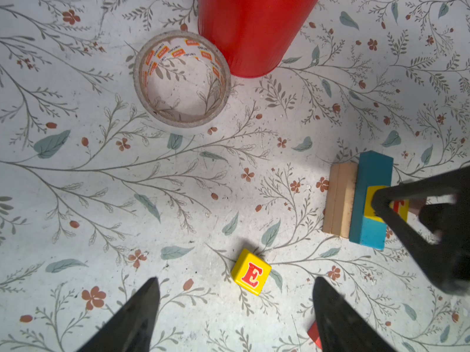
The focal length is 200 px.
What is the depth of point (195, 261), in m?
0.199
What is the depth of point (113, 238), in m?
0.185
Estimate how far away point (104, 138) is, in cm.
19.1
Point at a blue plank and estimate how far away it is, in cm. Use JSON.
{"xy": [367, 233], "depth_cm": 19.3}
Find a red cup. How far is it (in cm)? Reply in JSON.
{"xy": [251, 28], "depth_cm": 16.4}
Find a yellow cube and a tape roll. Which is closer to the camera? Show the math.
Yellow cube: at (251, 270), depth ≈ 19.1 cm
Tape roll: at (181, 71), depth ≈ 21.3 cm
Comparison: 19.1 < 21.3
Closer to the camera: yellow cube
